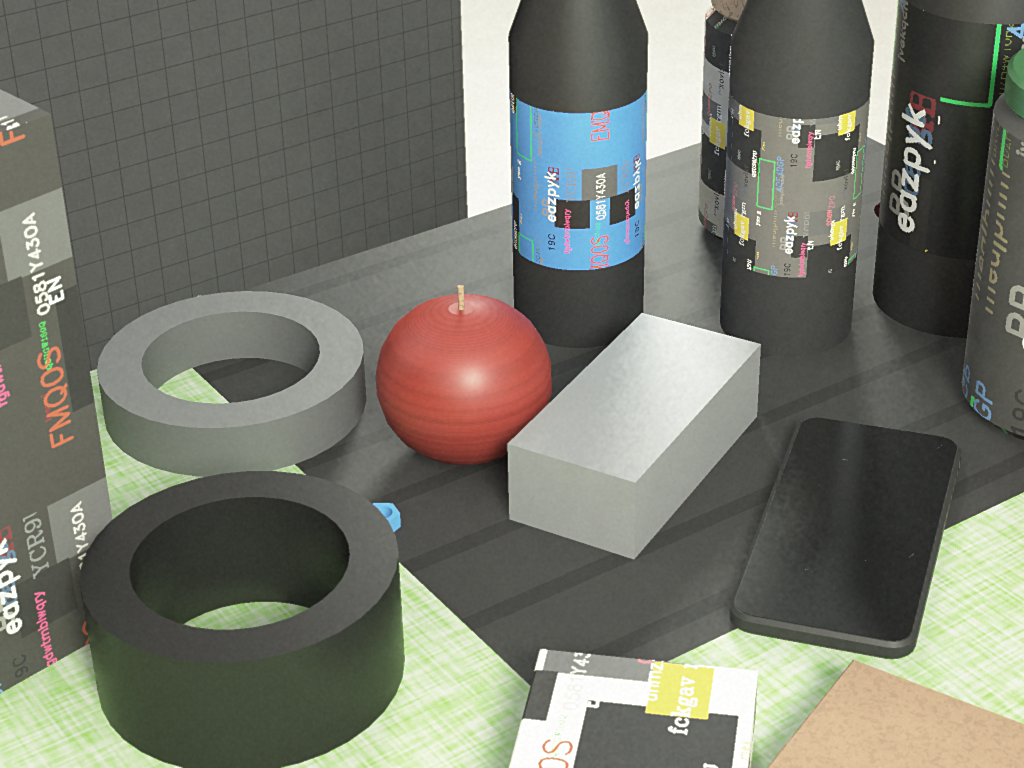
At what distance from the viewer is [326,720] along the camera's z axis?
2.210 feet

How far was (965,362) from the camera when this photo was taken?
0.850 meters

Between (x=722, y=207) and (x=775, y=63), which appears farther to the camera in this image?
(x=722, y=207)

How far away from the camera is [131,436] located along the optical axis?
82.8 centimetres

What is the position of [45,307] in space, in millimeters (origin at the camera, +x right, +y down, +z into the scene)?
(-154, -25, 661)

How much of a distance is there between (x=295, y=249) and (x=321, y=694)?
753 mm

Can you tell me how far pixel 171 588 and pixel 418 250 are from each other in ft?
0.994

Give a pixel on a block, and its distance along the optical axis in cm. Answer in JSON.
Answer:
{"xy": [633, 434], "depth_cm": 77.8}

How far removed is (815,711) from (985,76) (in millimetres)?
310

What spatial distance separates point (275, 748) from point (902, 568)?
24.4 centimetres

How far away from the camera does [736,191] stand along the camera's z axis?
86.9 centimetres

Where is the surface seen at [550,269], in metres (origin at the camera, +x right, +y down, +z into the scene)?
(0.017, -0.051, 0.886)

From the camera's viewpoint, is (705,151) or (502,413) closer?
(502,413)

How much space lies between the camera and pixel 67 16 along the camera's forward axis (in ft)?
3.981

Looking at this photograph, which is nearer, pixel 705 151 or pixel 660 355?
pixel 660 355

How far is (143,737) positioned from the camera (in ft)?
2.223

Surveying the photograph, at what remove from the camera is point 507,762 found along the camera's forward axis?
675 millimetres

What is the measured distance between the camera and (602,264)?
88.3 centimetres
